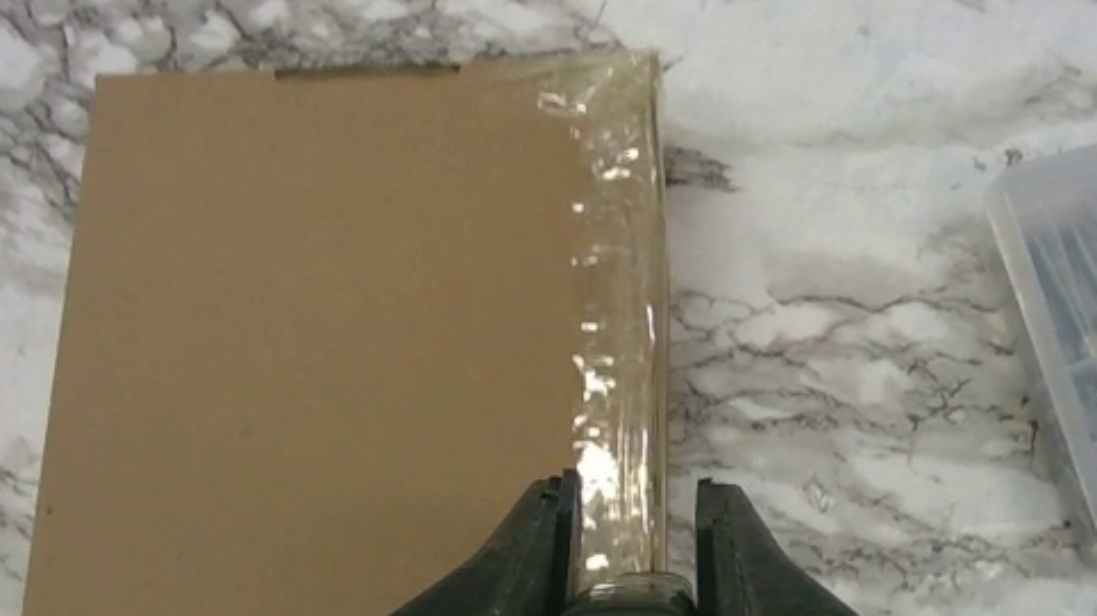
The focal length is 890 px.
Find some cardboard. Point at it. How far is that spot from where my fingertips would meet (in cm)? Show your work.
Where the fingertips would meet: at (648, 507), depth ≈ 14.9 cm
Cardboard: at (330, 303), depth ≈ 26.4 cm
Ahead = object depth - fingertip depth = 26.4 - 14.9 = 11.5 cm
Right of the fingertips ≈ -9.9 cm
Down from the fingertips ≈ -4.5 cm
Distance = sqrt(ahead^2 + right^2 + down^2) = sqrt(11.5^2 + (-9.9)^2 + (-4.5)^2) = 15.8 cm
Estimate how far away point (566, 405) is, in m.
0.254
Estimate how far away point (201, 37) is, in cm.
35.5
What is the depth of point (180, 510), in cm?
25.4
